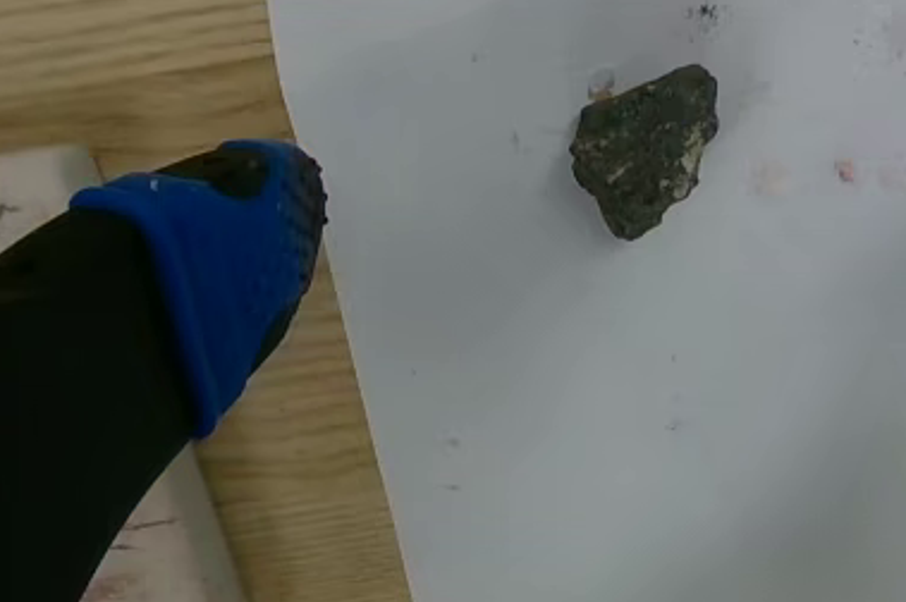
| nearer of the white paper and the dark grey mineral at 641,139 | The dark grey mineral. |
